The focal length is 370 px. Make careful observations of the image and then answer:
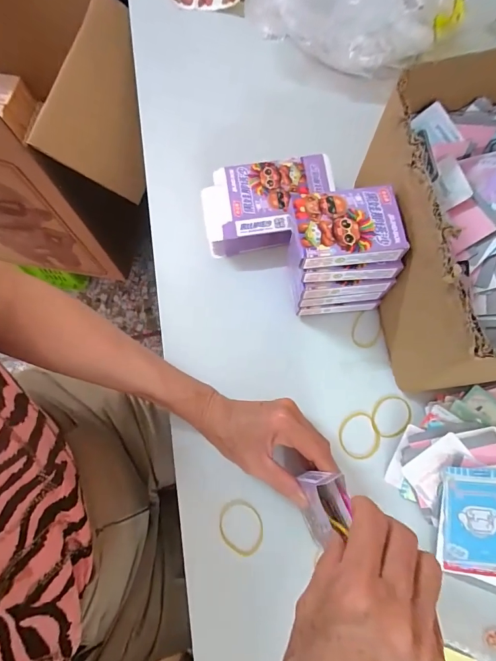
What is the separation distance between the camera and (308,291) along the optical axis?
36.3 cm

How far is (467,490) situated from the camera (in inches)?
13.74

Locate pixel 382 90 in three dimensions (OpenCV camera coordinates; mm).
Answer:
(176, -316, 492)

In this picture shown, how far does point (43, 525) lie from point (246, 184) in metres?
0.37

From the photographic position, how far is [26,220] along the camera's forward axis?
0.71 meters

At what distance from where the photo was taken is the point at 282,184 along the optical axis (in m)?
0.42

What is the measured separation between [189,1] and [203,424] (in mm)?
615

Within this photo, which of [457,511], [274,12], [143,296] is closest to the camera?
[457,511]

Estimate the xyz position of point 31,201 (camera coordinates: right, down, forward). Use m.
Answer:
(-0.381, -0.227, 0.650)

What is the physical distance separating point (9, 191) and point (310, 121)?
50.4 centimetres

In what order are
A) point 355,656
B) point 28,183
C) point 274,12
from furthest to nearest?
point 28,183 → point 274,12 → point 355,656

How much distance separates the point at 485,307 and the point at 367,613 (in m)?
0.29

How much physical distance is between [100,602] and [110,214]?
64.0cm

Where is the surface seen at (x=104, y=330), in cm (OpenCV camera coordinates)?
(-13.0, 0.0, 33.4)

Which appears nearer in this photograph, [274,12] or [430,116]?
[430,116]

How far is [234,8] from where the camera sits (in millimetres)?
554

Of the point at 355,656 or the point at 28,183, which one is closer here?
the point at 355,656

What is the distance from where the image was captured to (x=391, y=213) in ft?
1.07

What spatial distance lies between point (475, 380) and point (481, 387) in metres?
0.01

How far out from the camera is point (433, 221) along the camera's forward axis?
282 millimetres

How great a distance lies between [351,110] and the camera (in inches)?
20.49

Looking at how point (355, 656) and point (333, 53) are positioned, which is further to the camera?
point (333, 53)

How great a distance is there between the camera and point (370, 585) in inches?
7.49
